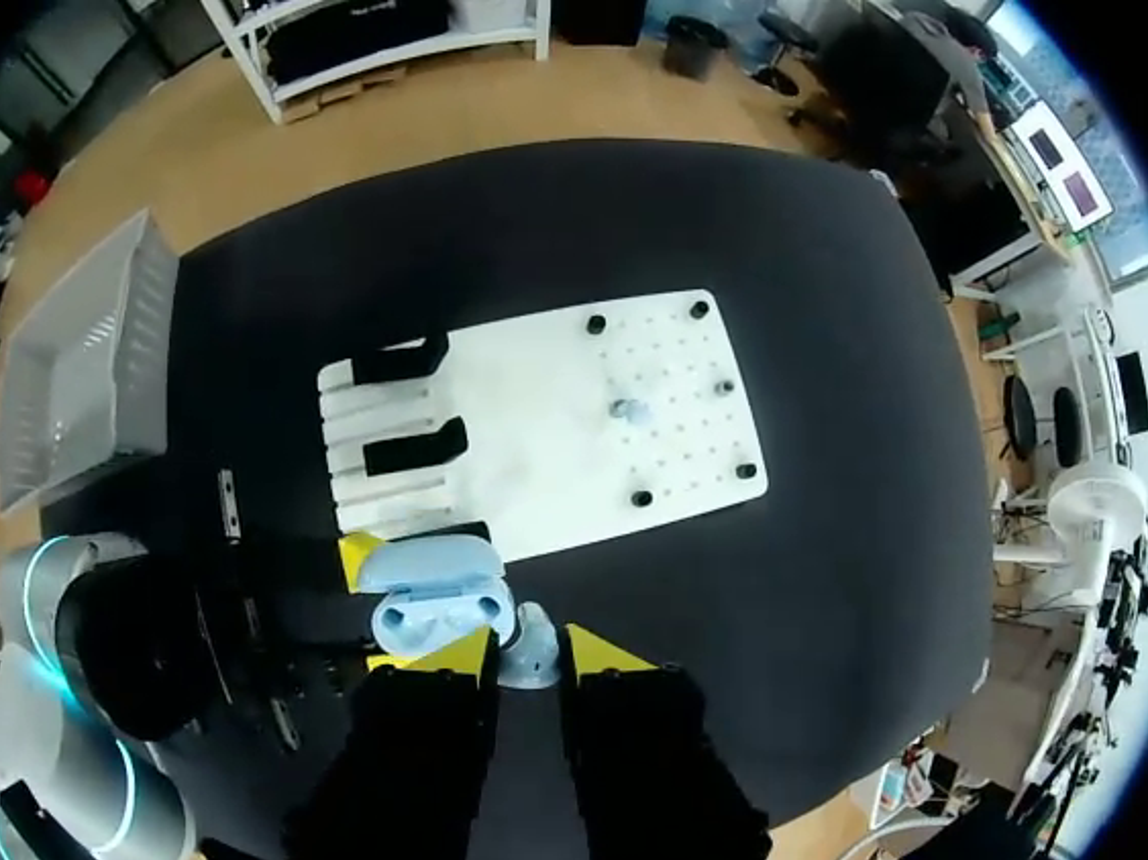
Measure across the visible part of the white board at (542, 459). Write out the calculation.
Real size ≈ 15.8 cm
Endpoints: (510, 320), (563, 548)
Size in pixels = √((563 - 510)² + (548 - 320)²) = 234 px
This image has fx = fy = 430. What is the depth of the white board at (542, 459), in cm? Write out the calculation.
Depth = focal length × real size / size in pixels = 430 × 15.8 / 234 = 29.0 cm
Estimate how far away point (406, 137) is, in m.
1.10
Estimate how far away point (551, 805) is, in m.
0.26
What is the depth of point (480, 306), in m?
0.29
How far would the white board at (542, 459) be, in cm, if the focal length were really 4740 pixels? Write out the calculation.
Depth = focal length × real size / size in pixels = 4740 × 15.8 / 234 = 320.1 cm
